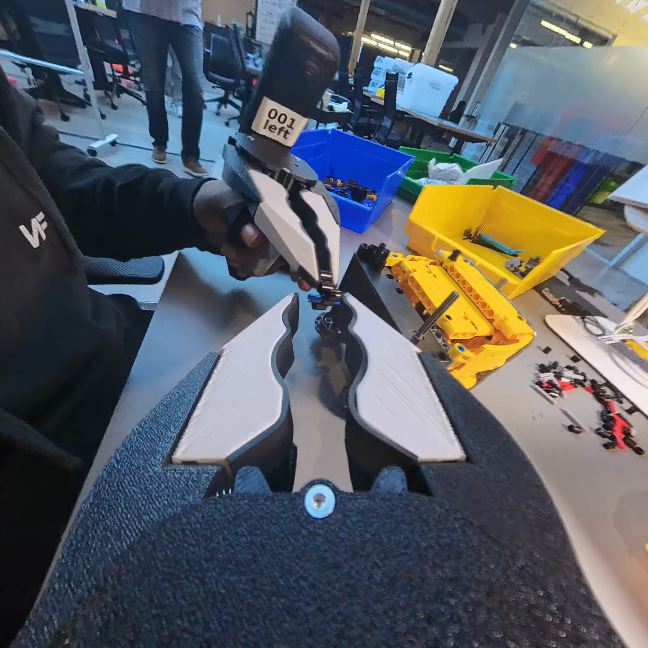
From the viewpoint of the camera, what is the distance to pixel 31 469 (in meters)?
0.144

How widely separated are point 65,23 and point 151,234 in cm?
375.1

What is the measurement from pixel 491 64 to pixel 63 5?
6.024 m

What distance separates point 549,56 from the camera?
400.6cm

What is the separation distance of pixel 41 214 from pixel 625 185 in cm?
63.8

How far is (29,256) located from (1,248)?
1.7 centimetres

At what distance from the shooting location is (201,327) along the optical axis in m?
0.258

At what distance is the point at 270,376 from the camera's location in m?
0.085

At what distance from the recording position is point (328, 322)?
0.272 metres

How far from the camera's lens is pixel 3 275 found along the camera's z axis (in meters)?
0.156

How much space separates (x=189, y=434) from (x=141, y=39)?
118.45 inches

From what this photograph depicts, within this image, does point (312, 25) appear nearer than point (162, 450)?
No

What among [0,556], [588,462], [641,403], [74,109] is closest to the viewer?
[0,556]

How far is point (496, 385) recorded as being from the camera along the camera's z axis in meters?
0.292

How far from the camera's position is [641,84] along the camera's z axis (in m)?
3.088

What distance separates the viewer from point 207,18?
4500 mm

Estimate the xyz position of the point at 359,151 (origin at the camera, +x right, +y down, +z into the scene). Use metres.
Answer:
(0.084, -0.413, 0.659)

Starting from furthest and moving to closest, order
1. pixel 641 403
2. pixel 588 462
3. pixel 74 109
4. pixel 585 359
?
pixel 74 109, pixel 585 359, pixel 641 403, pixel 588 462

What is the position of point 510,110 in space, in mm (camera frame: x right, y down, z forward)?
(3086, -3532, 4569)

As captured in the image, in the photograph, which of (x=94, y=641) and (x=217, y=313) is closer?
(x=94, y=641)

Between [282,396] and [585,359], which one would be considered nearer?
[282,396]

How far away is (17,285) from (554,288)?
70.9 centimetres

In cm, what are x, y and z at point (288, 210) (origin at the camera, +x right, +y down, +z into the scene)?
(-2.4, -7.6, 18.4)
